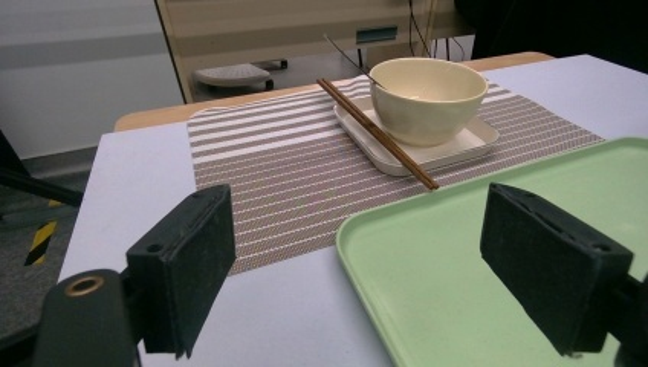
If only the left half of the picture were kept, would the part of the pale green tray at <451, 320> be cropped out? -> yes
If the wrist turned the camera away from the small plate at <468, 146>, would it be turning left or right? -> left
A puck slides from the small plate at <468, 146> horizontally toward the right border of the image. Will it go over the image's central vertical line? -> no
